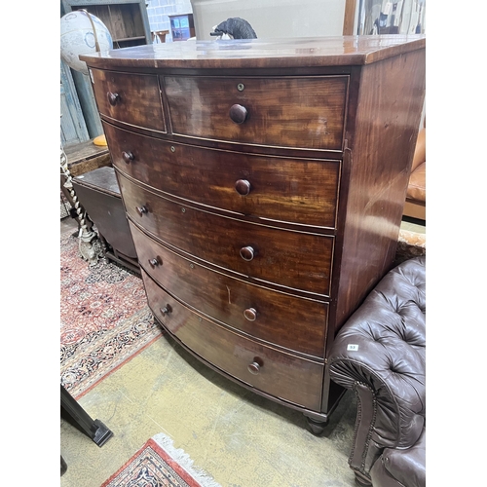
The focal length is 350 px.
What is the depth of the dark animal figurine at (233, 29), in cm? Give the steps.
Edges: (210, 33), (255, 33)
Real span ≈ 19.5 cm
Span in pixels = 255 − 210 = 45 px
Distance = focal length × real span / span in pixels = 350 × 19.5 / 45 = 151.7 cm
